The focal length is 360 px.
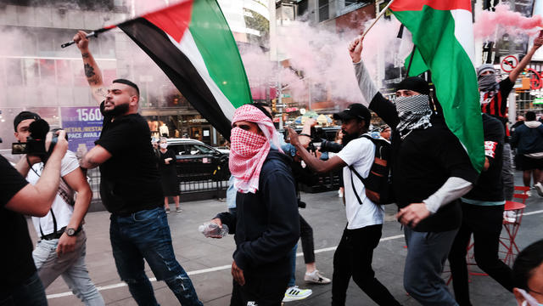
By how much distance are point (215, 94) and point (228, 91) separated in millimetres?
113

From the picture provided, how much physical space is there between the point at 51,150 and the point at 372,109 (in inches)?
110

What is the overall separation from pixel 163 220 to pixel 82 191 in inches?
25.8

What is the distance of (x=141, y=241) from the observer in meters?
2.86

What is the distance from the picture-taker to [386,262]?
4938mm

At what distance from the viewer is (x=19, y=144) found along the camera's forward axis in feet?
7.86

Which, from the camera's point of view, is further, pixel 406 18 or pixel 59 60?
pixel 59 60

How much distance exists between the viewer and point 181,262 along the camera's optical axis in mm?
5344

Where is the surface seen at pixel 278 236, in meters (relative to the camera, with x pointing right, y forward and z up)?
(0.04, 2.02, -0.47)

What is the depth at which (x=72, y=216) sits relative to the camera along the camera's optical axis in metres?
2.74

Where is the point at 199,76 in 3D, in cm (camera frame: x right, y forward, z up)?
(-62, 312, 66)

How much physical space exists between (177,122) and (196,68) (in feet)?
89.0

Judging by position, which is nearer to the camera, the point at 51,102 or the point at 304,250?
the point at 304,250

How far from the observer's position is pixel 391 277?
4418mm

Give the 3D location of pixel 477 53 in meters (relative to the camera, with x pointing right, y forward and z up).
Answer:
(10.38, 18.09, 4.99)

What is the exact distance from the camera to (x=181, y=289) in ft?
9.58

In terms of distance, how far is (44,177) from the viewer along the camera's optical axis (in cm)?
189

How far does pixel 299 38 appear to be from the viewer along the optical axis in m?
17.9

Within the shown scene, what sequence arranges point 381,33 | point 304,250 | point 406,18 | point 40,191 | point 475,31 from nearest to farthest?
1. point 40,191
2. point 406,18
3. point 304,250
4. point 475,31
5. point 381,33

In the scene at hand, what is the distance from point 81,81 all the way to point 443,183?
931 inches

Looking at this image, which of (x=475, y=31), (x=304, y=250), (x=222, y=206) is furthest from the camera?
(x=475, y=31)

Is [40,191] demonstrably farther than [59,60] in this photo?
No

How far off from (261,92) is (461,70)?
16519 mm
